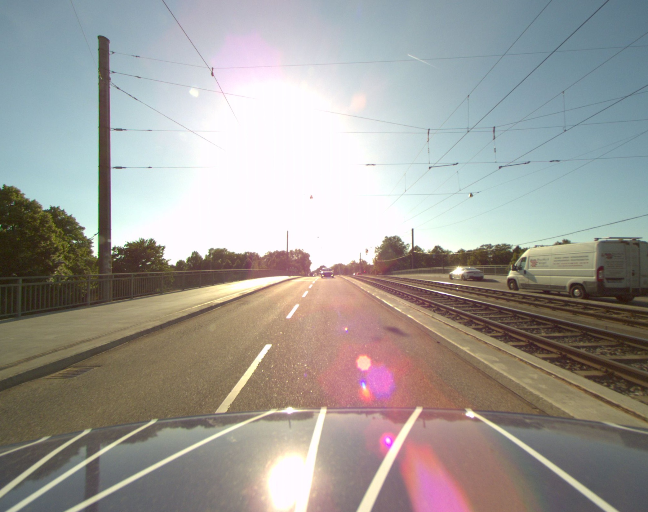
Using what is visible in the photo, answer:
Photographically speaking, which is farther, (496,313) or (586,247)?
(586,247)

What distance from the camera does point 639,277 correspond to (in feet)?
31.3

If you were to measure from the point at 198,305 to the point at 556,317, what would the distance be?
39.0 ft

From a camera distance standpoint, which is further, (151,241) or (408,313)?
(151,241)

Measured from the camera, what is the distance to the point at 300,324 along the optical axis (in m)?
8.17

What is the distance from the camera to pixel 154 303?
1243 cm

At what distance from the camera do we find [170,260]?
5233 cm

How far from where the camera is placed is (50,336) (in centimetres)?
656

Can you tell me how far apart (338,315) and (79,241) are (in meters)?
59.9

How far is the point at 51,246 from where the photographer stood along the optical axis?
3116 cm

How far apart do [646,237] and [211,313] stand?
51.8 feet

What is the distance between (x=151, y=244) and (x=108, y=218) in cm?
4139

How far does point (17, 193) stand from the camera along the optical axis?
103 ft

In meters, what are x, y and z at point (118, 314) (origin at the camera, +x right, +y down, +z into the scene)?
(-6.91, 1.99, 9.42)

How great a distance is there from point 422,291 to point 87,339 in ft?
44.3

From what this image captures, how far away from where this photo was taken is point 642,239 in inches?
381

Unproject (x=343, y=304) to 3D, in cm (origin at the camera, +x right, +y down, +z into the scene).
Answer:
(81, 207, 1205)

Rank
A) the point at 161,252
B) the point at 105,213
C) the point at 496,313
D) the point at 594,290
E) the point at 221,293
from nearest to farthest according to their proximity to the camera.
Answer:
1. the point at 496,313
2. the point at 594,290
3. the point at 105,213
4. the point at 221,293
5. the point at 161,252

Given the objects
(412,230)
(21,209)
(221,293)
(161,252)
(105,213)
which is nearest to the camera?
(105,213)

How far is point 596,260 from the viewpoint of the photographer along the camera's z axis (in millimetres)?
10850

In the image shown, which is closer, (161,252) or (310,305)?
(310,305)

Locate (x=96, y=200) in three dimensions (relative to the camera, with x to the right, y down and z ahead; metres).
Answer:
(-9.52, -2.30, 11.90)

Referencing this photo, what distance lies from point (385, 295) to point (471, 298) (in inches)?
140
